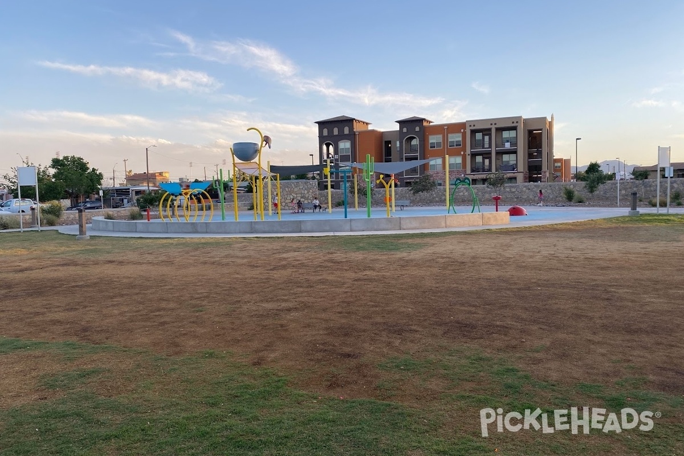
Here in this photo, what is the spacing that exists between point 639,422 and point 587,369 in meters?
1.03

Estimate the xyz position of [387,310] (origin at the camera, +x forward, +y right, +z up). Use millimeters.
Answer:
(7129, 634, -1145)

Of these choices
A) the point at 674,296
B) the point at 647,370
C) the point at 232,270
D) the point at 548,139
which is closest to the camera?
the point at 647,370

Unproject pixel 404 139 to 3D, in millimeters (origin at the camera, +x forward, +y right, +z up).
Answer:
(60719, 7342, 10426)

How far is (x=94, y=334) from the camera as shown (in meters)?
6.30

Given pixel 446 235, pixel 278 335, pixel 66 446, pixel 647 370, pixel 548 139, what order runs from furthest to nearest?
pixel 548 139 → pixel 446 235 → pixel 278 335 → pixel 647 370 → pixel 66 446

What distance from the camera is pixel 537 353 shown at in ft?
17.0

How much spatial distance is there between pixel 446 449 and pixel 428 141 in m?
58.8

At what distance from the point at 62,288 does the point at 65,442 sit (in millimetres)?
6821

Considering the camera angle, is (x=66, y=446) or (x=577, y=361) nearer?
(x=66, y=446)

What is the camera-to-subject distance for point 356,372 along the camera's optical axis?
4.78m

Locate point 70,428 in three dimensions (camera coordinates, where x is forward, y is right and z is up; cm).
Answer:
(375, -197, -146)

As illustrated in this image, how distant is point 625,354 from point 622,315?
1650 mm

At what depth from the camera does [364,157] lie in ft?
203

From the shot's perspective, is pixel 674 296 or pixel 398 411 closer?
pixel 398 411

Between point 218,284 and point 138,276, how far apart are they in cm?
229

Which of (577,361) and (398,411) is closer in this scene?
(398,411)

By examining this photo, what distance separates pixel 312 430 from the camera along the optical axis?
3637 mm

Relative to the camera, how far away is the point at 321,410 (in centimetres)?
397

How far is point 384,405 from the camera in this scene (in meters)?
4.03

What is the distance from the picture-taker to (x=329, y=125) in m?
63.4

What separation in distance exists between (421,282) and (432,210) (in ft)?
87.5

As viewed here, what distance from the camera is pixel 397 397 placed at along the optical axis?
13.7ft
